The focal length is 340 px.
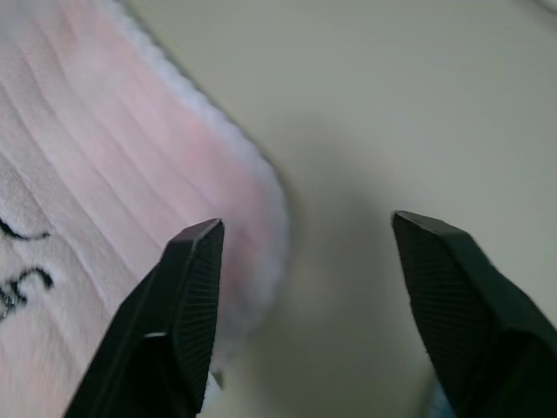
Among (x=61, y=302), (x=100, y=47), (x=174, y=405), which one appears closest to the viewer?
(x=174, y=405)

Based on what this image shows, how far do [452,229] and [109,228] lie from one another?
0.123 m

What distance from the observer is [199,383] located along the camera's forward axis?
0.069m

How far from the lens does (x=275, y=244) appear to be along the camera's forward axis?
0.457 feet

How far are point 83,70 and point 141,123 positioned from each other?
0.045 metres

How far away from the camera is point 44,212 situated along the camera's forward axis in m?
0.136

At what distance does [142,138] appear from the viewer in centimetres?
15.8

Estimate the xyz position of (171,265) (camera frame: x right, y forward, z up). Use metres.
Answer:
(-0.021, 0.069, -0.011)

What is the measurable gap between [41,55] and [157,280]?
0.546ft

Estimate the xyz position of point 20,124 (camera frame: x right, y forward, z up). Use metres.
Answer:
(-0.114, 0.153, 0.038)

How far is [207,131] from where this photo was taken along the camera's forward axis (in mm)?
162

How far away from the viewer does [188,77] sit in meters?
0.175

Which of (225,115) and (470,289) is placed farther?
(225,115)

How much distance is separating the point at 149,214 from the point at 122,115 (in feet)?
0.179

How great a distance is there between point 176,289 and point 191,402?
23 mm

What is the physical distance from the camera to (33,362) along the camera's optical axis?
112 millimetres

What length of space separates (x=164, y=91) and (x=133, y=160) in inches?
1.62

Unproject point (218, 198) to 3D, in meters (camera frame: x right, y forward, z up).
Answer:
(-0.024, 0.148, 0.005)

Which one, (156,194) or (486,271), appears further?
(156,194)

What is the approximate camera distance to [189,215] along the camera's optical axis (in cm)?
14.4

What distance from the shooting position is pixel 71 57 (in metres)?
0.173

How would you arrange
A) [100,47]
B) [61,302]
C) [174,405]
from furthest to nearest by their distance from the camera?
[100,47]
[61,302]
[174,405]
